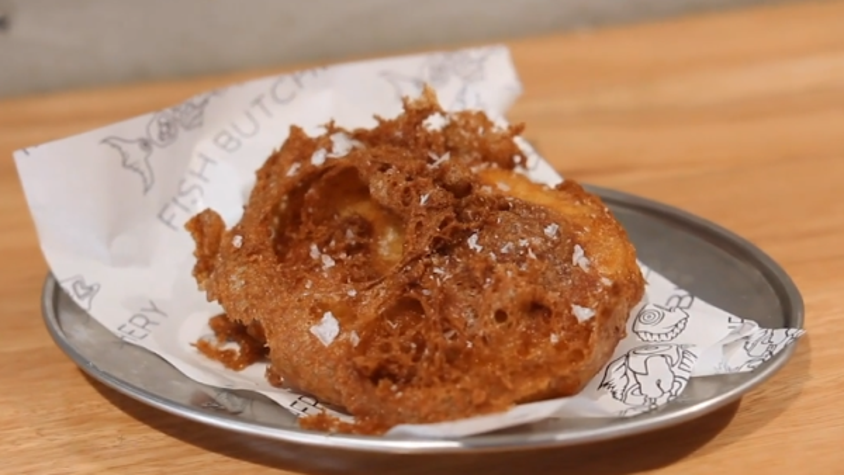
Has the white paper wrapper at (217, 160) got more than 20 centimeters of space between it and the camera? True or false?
True.
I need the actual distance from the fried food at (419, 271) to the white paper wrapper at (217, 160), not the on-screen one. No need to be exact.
About 12 centimeters.
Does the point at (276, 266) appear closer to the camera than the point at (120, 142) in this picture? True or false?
True.
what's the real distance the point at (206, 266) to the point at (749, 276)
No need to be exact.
About 15 centimeters.
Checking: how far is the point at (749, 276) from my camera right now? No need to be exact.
About 38 centimeters.
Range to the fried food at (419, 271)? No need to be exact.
About 34 centimeters.
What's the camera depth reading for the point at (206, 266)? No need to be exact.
About 37 centimeters.
